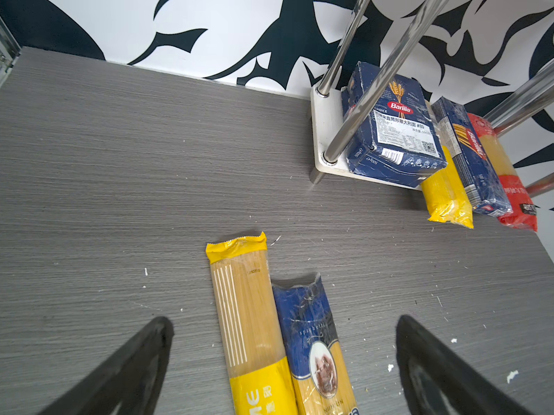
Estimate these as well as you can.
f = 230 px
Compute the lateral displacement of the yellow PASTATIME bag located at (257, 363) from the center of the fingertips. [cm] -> 2.6 left
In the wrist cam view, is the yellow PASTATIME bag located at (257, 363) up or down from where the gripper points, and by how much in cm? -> 19.3 down
